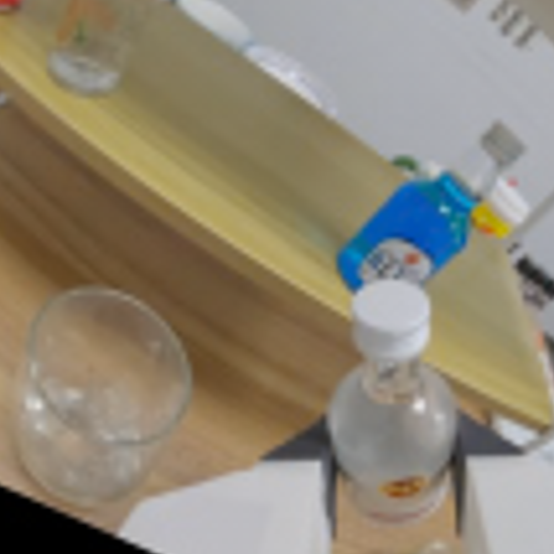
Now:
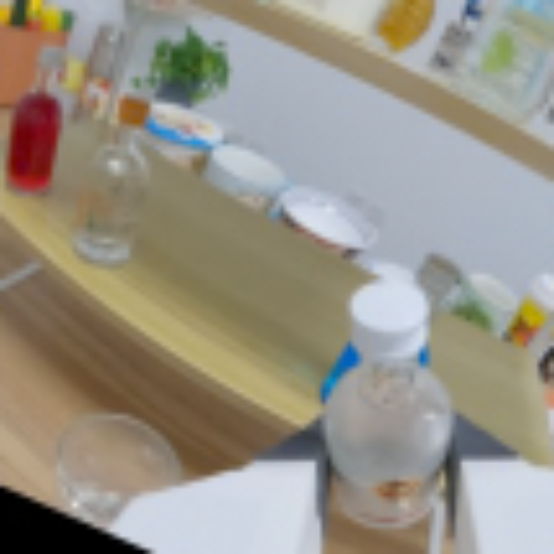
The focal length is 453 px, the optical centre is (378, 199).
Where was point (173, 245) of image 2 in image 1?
[160, 80]
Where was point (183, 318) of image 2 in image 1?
[179, 164]
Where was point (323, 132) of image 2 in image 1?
[274, 1]
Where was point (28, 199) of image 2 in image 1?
out of view
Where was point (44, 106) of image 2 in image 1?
out of view
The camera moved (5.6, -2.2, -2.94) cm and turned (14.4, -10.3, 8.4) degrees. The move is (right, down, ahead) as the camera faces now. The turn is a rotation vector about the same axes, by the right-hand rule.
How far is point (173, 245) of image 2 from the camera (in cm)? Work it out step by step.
Match in image 1: (160, 80)
Lens distortion: too large to triangulate
Depth ≈ 28.5 cm
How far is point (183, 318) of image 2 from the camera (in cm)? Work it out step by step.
Match in image 1: (179, 164)
Lens distortion: too large to triangulate
Depth ≈ 23.0 cm
